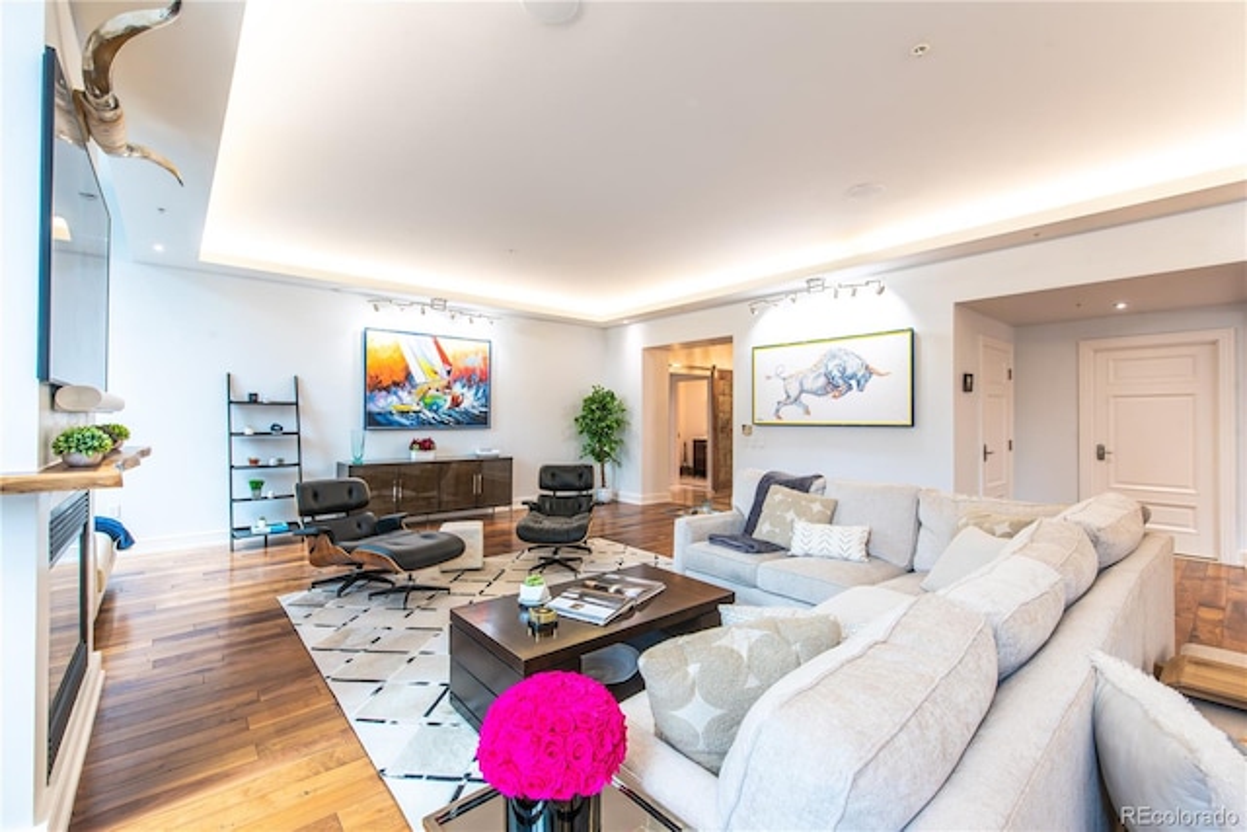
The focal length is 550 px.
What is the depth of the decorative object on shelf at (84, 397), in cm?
158.2
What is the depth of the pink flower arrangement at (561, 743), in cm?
80.9
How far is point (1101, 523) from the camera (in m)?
2.078
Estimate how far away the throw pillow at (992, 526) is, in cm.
254.9
